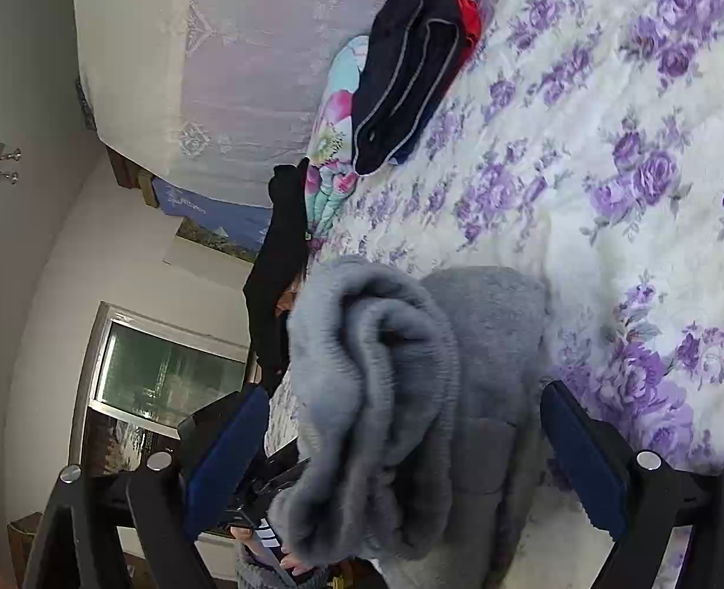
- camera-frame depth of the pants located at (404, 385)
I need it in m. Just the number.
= 0.115
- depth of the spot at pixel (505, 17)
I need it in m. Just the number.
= 0.243
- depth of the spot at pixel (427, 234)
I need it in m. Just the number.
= 0.304
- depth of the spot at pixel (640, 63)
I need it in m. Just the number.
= 0.101
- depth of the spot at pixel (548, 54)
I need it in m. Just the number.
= 0.178
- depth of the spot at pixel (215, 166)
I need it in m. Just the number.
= 1.283
